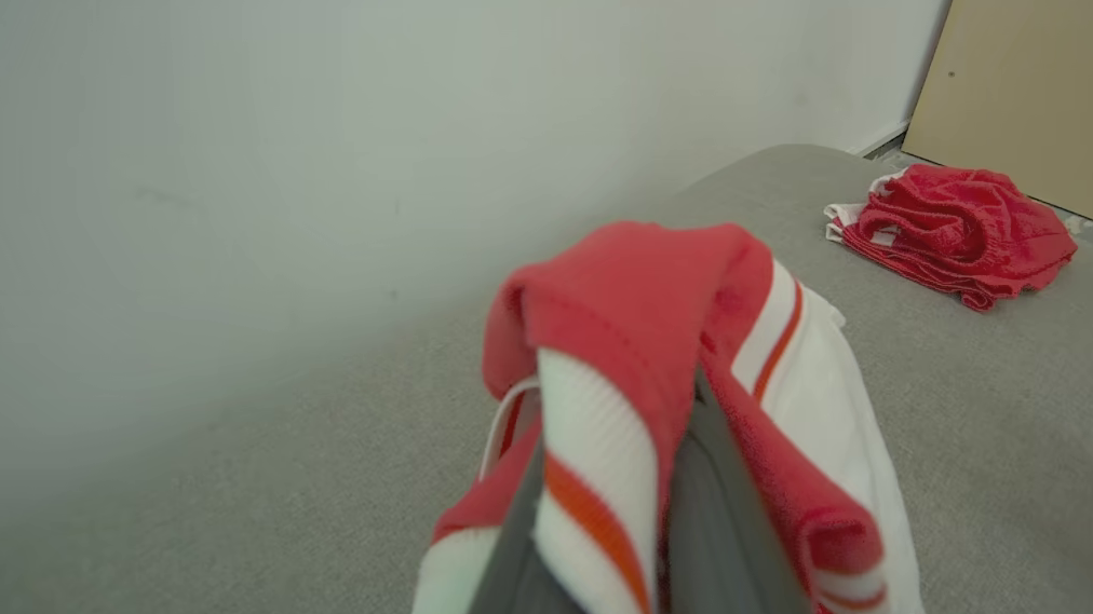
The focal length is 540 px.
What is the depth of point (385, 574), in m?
0.233
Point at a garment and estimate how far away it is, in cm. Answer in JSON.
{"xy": [953, 229], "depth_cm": 38.8}
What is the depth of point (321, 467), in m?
0.283
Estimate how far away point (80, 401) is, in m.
0.395
